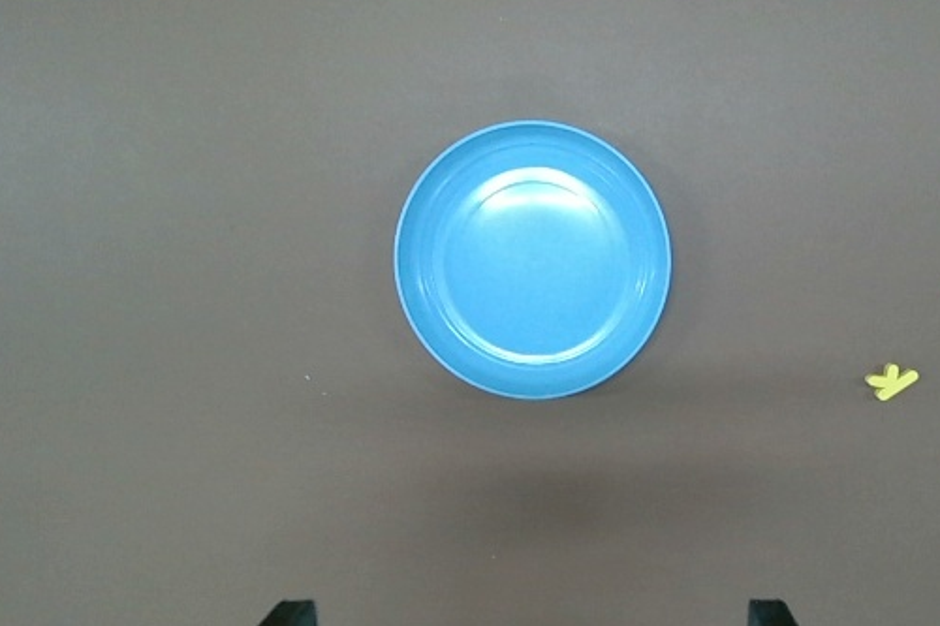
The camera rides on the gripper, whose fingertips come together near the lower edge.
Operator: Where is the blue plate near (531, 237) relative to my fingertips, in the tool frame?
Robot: 1.1 inches left, then 4.1 inches up, then 14.9 inches forward
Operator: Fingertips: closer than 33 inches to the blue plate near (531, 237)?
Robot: yes
